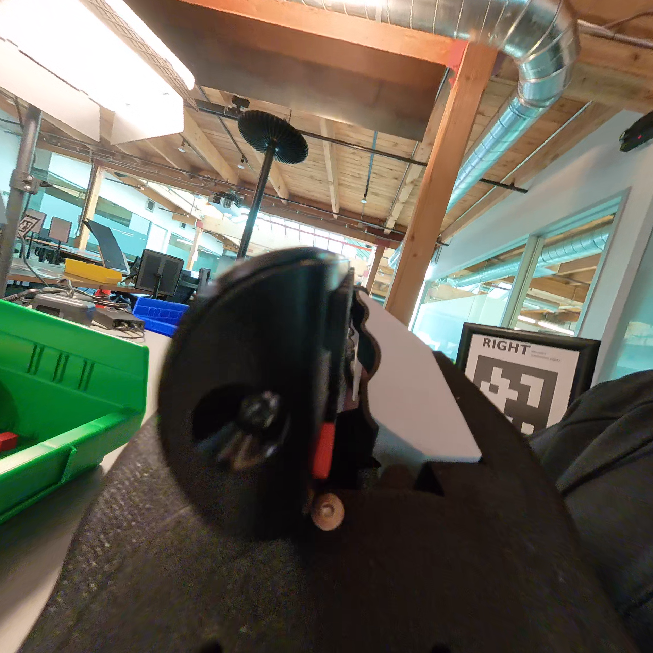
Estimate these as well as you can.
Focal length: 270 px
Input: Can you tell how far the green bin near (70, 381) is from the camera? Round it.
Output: 23 cm
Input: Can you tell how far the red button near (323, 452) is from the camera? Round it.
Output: 7 cm
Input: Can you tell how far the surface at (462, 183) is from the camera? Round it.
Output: 269 cm
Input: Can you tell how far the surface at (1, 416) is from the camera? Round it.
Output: 23 cm
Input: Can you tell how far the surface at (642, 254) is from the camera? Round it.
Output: 169 cm
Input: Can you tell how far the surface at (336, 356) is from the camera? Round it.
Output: 8 cm
